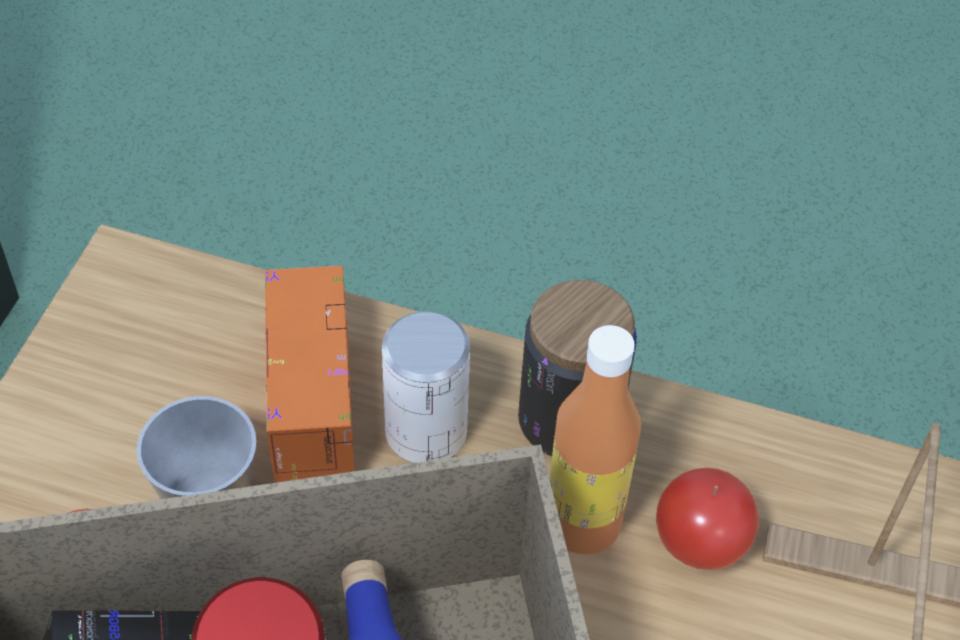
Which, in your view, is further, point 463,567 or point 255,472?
point 255,472

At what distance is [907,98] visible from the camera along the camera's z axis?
104.85 inches

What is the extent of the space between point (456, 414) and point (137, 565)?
0.271 m

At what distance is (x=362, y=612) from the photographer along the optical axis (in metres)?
1.030

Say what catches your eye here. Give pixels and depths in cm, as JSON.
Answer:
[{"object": "can", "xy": [426, 386], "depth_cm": 113.0}, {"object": "cup", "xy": [197, 447], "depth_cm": 119.1}]

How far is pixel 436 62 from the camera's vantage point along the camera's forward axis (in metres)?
2.686

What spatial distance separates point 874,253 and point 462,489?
1.556m

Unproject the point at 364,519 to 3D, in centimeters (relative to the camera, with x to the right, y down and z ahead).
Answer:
(-8.0, 13.7, 105.2)

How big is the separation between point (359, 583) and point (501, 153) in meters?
1.580

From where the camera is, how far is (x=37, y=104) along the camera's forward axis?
2596 mm

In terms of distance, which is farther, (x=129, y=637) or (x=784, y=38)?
(x=784, y=38)

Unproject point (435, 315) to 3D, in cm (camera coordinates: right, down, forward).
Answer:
(-3.4, -0.3, 115.9)

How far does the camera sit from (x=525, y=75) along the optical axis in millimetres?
2672

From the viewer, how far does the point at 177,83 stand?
2.636 metres

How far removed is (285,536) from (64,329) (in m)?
0.355

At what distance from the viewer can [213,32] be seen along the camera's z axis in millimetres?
2717

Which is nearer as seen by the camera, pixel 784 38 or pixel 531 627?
pixel 531 627

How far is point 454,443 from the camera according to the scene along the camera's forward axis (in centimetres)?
120.8
